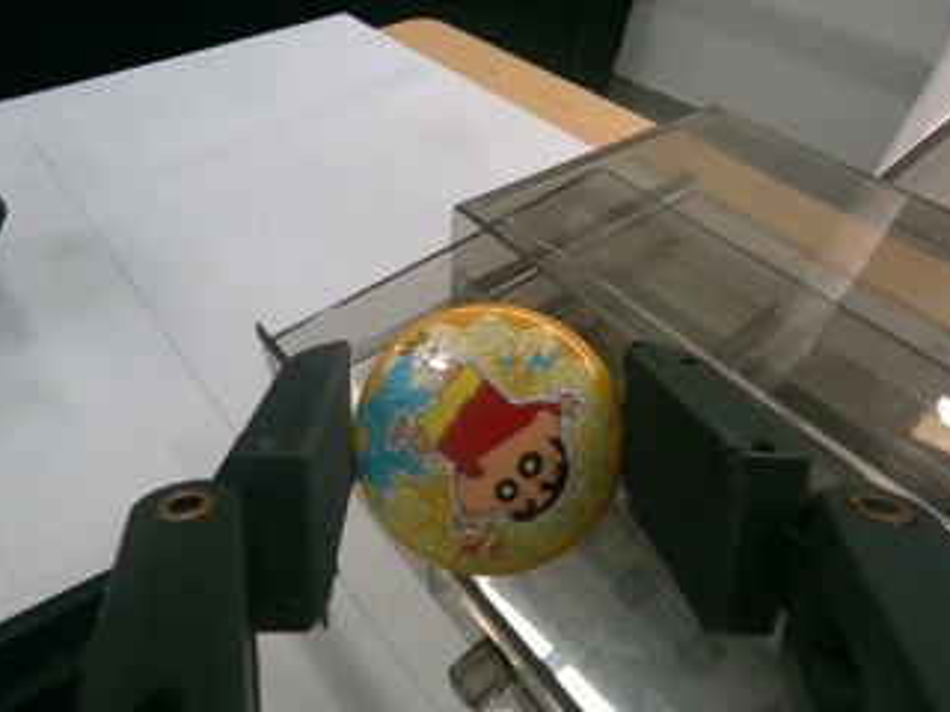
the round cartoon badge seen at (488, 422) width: 4 cm
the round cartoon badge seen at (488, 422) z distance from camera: 9 cm
